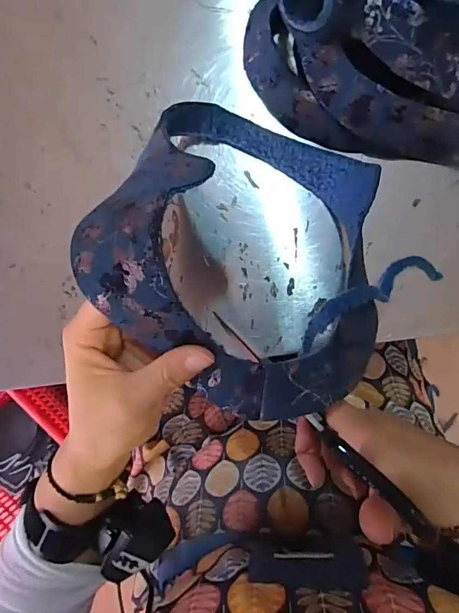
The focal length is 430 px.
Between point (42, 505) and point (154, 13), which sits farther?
point (154, 13)

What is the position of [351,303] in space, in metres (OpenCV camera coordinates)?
(0.072, -0.002, 0.255)

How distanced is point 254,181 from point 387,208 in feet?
0.38

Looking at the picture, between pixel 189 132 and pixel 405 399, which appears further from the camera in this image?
pixel 405 399

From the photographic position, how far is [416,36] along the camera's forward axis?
11.07 inches

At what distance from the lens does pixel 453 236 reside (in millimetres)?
337

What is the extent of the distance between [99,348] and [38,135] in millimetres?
229

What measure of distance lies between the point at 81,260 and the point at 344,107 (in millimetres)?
228

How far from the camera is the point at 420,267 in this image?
338 millimetres

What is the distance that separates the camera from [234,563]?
0.29 metres

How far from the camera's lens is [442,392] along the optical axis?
1.21 m

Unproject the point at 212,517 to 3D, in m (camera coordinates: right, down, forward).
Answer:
(-0.015, 0.191, 0.390)

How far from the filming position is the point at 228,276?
35.5cm

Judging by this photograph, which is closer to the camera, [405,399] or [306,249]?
[306,249]

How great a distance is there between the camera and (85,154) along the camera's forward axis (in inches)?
14.01

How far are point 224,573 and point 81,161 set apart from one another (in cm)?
33.0

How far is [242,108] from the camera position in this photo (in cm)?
34.6

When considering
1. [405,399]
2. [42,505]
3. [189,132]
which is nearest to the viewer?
[42,505]

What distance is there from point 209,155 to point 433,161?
0.574ft

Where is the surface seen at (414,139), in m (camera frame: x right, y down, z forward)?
(0.137, -0.124, 0.319)

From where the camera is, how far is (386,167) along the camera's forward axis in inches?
13.99

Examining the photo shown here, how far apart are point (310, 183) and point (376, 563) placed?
274 mm

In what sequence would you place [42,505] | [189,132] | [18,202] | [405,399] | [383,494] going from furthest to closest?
[405,399]
[18,202]
[189,132]
[42,505]
[383,494]
